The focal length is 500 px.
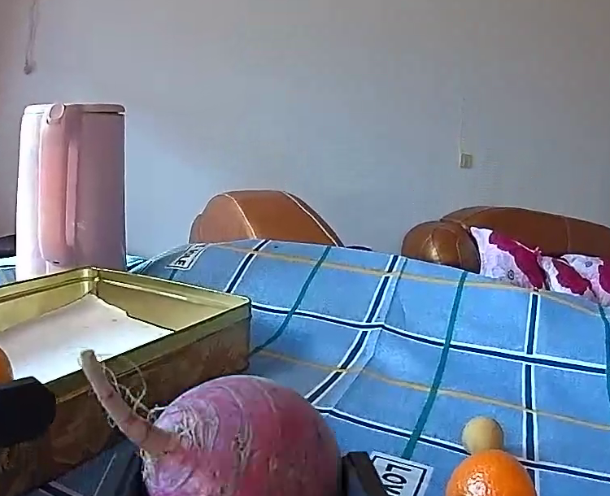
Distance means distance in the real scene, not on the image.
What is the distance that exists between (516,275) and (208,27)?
200.9 cm

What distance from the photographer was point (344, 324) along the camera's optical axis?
1.526 feet

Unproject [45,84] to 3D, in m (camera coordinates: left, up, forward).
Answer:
(1.297, 0.907, 2.251)

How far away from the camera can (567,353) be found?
15.65 inches

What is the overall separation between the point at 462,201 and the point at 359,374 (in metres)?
2.792

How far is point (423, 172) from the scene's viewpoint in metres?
2.895

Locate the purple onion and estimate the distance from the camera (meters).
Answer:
(245, 495), 0.086 meters

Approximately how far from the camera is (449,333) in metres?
0.441

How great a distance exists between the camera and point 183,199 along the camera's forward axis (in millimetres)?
2562

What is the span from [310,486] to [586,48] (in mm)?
4002

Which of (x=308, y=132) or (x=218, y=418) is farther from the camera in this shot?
(x=308, y=132)

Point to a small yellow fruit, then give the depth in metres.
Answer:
(481, 432), 0.268 metres

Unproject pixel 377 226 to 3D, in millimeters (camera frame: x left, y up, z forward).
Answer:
(-420, 130, 2870)

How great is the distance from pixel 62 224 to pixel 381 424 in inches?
13.56

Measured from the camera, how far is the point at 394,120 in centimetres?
279.9

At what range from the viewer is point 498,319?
1.442 feet

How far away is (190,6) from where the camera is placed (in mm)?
2396

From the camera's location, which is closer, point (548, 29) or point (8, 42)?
point (8, 42)

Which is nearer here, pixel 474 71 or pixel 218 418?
pixel 218 418
